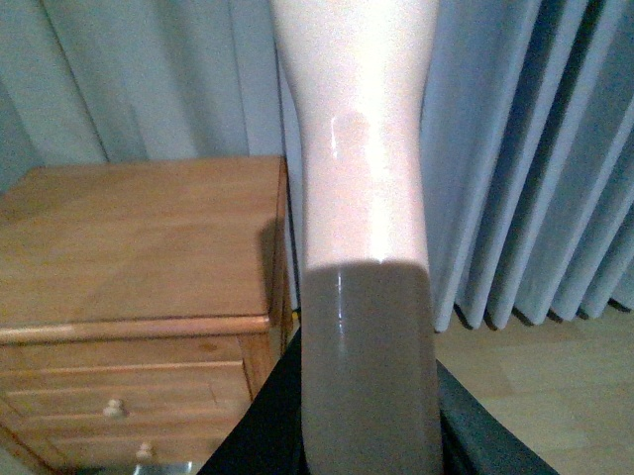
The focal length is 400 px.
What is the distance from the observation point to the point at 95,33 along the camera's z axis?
63.3 centimetres

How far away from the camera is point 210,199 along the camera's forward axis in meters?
0.639

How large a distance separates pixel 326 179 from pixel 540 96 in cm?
76.7

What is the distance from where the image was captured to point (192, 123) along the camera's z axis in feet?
2.417

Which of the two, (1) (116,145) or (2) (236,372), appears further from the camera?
(1) (116,145)

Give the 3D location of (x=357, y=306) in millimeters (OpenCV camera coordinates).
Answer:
(7, 11, 66)

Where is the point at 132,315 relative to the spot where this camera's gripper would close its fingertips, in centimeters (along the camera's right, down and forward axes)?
(-21.9, 6.1, 34.7)

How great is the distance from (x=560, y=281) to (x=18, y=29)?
1246 millimetres

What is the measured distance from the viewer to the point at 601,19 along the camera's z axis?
2.031 ft

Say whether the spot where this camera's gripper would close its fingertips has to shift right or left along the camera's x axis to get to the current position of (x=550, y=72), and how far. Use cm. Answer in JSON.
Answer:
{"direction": "right", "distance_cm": 38.8}

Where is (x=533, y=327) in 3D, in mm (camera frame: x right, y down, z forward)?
(606, 238, 1097)

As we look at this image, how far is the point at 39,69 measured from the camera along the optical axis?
654 millimetres

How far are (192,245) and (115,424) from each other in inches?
11.49

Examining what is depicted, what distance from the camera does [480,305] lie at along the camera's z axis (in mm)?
1048

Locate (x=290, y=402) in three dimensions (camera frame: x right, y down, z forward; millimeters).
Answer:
(-5, 28, 70)

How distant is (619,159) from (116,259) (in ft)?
3.167

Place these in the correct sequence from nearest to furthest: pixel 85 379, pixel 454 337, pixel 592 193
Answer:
pixel 85 379
pixel 592 193
pixel 454 337

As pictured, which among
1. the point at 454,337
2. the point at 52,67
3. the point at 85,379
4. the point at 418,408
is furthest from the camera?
the point at 454,337

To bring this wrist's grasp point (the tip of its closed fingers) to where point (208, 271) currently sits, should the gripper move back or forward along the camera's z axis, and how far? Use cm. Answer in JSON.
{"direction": "forward", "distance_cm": 40.4}

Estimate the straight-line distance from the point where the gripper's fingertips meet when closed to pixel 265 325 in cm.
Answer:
37.0

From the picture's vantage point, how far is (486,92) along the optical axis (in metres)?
0.696

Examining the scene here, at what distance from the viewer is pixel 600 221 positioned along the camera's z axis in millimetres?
898

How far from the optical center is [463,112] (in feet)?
2.405

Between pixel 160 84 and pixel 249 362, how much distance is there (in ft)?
1.662

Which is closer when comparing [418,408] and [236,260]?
[418,408]

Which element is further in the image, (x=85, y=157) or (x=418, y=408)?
(x=85, y=157)

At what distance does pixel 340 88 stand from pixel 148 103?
2.425ft
